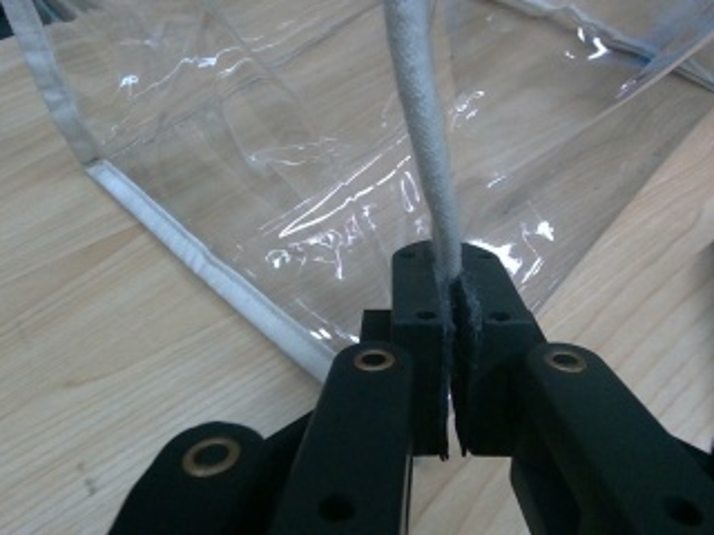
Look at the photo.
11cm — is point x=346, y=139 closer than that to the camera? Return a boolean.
false

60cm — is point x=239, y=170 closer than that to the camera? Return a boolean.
true

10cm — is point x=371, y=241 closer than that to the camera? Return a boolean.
false

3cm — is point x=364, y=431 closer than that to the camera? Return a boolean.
false

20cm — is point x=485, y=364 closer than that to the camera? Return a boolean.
true

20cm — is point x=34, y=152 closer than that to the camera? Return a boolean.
false

